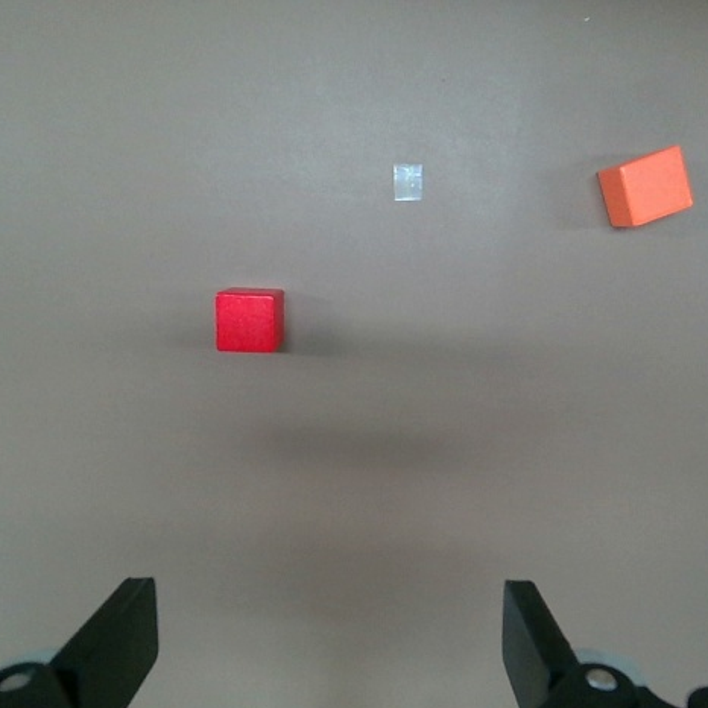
- A tight bounding box around the orange cube located at (646, 189) must grow to also include the red cube located at (248, 312). Which side edge has to be pushed outward, the right or left one?
- Left
- Ranking the objects by how close they appear to the image's bottom edge, closest first, does the orange cube located at (646, 189) rank above the red cube located at (248, 312)?
- No
- Coming at the orange cube located at (646, 189) from the same side as the red cube located at (248, 312): is that the left or right in the camera image?
- Left
- Reading the picture downward from its upper edge, which comes last, the red cube located at (248, 312) or the orange cube located at (646, 189)?
- The red cube
